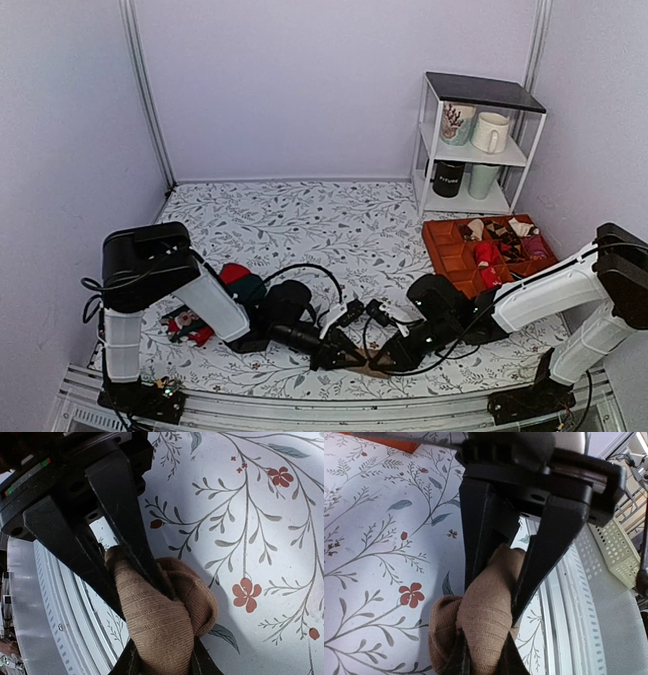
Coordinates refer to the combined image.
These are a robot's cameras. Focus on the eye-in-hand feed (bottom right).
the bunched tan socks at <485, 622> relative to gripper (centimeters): 0.0 right / 2.5 up / 0.8 back
